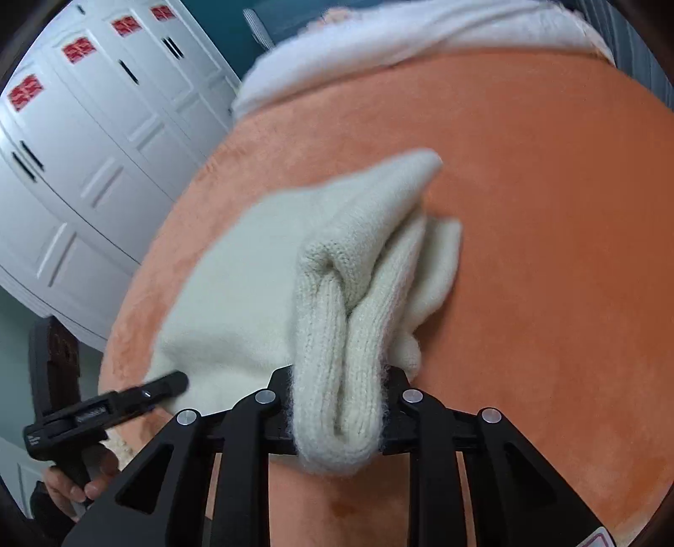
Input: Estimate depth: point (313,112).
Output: Around 57.3 centimeters.
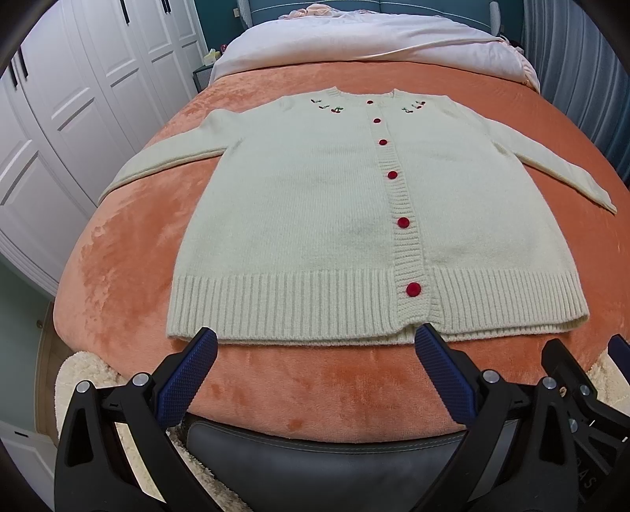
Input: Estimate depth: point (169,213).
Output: Around 31.3 centimeters.
